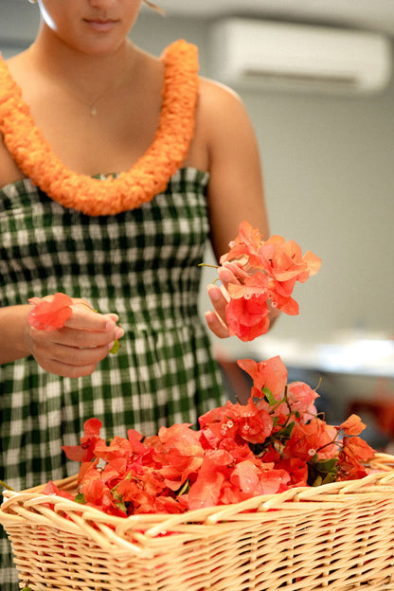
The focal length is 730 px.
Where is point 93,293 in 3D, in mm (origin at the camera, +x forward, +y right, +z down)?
(1021, -145, -3)

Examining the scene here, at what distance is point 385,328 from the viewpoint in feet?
18.5

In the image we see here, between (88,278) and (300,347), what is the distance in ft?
11.5

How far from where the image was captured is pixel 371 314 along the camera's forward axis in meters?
5.55

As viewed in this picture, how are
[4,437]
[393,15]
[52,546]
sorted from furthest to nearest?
[393,15]
[4,437]
[52,546]

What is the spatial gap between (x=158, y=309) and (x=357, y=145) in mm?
4526

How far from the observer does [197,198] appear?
1.07m

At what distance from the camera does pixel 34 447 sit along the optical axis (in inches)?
39.2

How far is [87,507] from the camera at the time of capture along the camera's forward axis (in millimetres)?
568

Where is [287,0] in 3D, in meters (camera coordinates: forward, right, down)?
(4.30, 0.53, -1.74)

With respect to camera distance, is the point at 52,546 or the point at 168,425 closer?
the point at 52,546

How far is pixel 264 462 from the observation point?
0.67 meters

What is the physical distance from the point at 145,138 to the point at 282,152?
13.5ft

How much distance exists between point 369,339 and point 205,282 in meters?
1.20

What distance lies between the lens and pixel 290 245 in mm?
651

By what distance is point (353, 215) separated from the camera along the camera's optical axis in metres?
5.35

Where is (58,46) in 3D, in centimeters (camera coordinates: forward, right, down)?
(104, -20, -36)

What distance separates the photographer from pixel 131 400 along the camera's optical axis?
102 cm

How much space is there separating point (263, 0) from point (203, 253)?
3.69 metres

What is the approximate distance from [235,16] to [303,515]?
451 cm

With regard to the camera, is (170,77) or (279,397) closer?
(279,397)

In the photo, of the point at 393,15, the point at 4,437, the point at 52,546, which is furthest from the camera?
the point at 393,15
